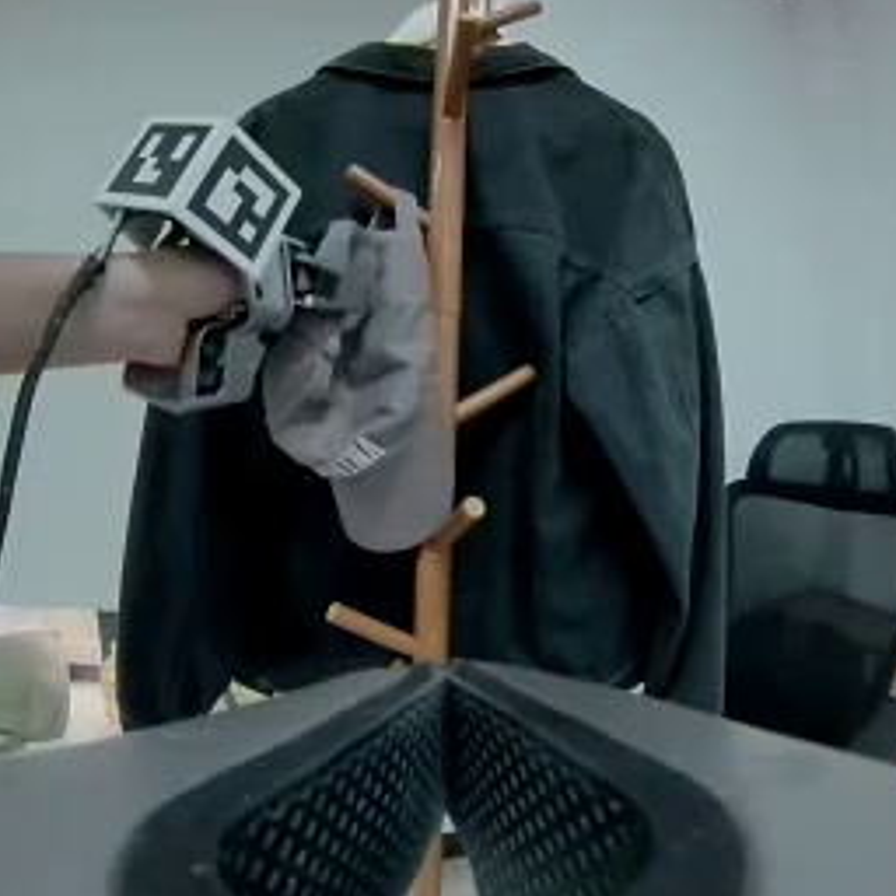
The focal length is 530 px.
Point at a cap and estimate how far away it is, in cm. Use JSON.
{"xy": [351, 365], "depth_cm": 38.7}
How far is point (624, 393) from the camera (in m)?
0.44
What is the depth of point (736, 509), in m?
1.13
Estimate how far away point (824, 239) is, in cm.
140.6
